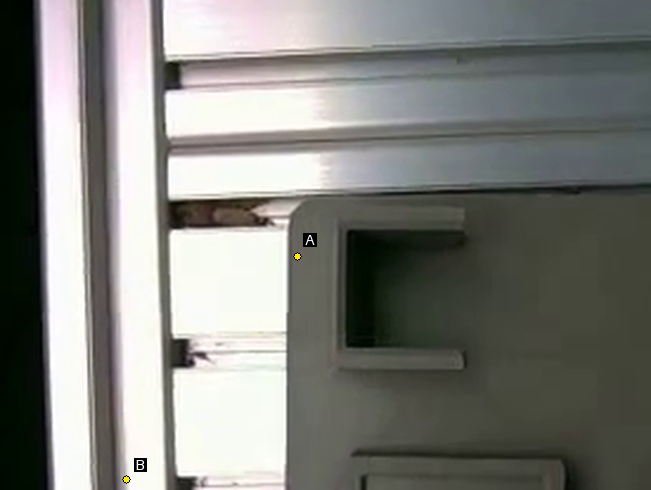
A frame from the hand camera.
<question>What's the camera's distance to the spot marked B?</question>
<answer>10.6 inches</answer>
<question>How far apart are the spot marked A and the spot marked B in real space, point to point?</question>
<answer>3.2 inches</answer>
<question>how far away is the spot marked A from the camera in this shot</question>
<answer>10.4 inches</answer>
